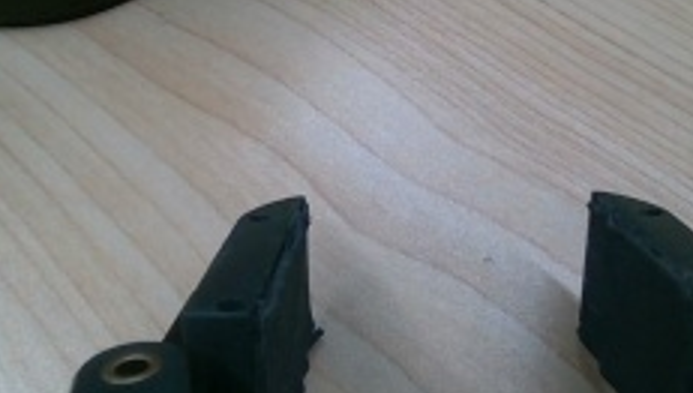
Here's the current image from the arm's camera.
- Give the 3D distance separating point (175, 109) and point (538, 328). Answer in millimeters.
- 83 mm
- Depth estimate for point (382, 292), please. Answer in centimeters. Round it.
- 11 cm
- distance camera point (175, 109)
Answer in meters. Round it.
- 0.14 m
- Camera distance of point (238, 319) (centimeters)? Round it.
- 7 cm
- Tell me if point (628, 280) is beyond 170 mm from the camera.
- nope
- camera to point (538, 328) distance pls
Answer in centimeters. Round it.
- 11 cm
